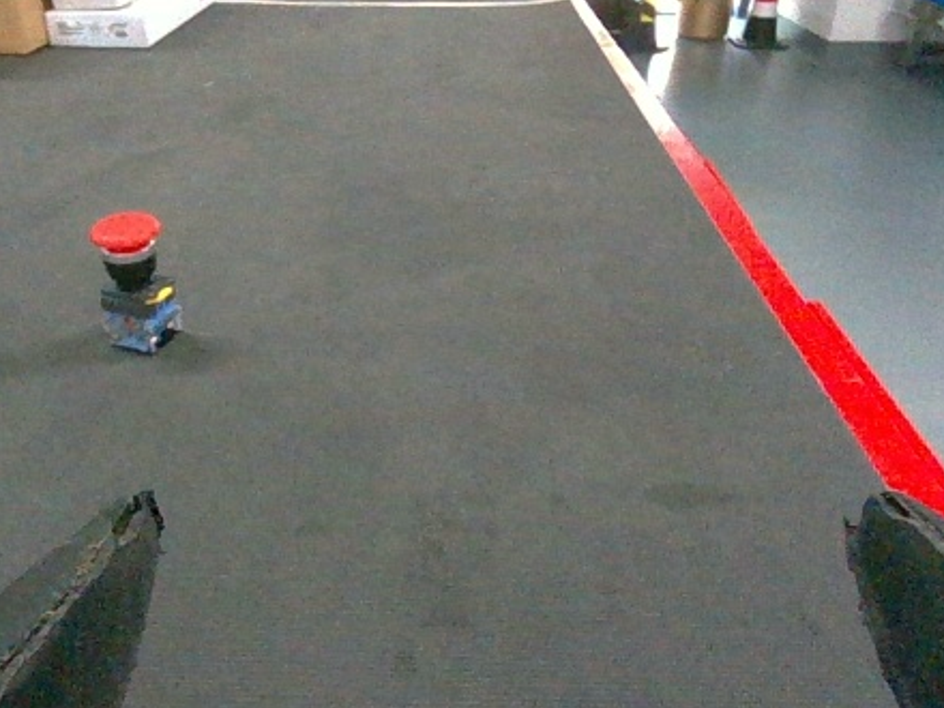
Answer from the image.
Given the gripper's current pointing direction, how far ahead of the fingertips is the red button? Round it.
Around 37 cm to go.
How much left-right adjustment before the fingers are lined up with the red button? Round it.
Looks like 18 cm left.
